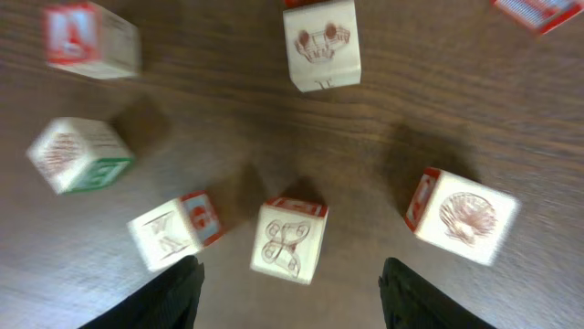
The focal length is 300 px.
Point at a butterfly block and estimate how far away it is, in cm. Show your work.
Location: (293, 218)
Edge pixels: (256, 232), (320, 246)
Apparent size = sqrt((320 - 256)^2 + (246 - 232)^2) = 66 px
True size ≈ 3.2 cm
Distance = focal length * true size / apparent size = 300 * 3.2 / 66 = 14.5 cm
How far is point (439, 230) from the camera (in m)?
0.131
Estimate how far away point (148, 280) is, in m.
0.198
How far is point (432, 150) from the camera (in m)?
0.159
